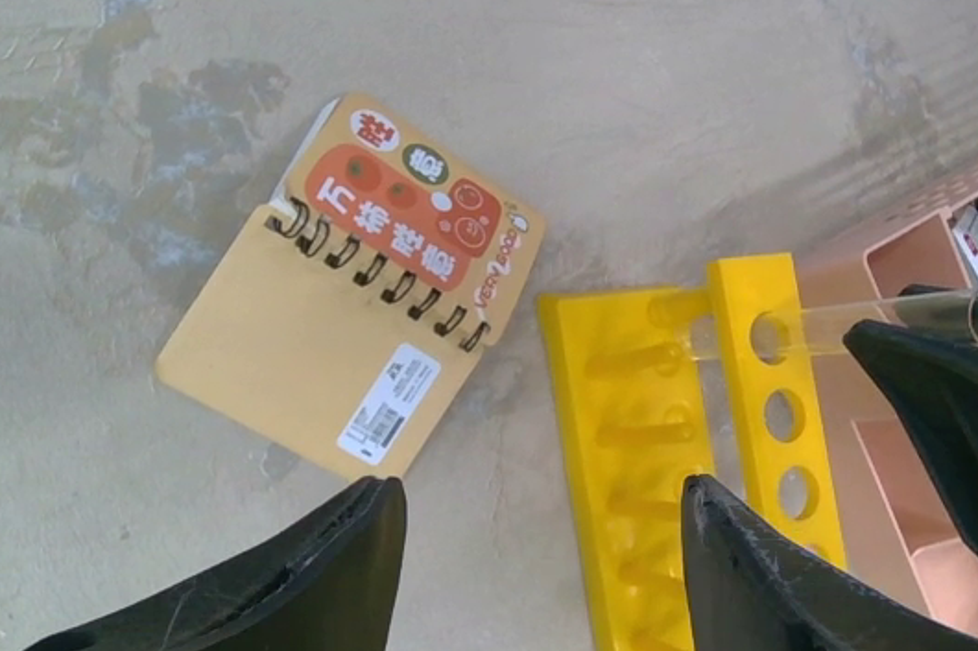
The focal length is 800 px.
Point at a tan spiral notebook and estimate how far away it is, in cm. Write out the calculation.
Position in the image: (338, 329)
Edge pixels: (264, 435), (455, 159)
Size in the image = √((455 − 264)² + (435 − 159)²) = 336 px
Actual size ≈ 14.3 cm
Distance = focal length × actual size ÷ size in the image = 800 × 14.3 ÷ 336 = 34.0 cm
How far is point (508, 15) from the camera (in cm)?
38.7
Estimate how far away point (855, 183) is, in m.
0.486
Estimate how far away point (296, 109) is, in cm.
33.4
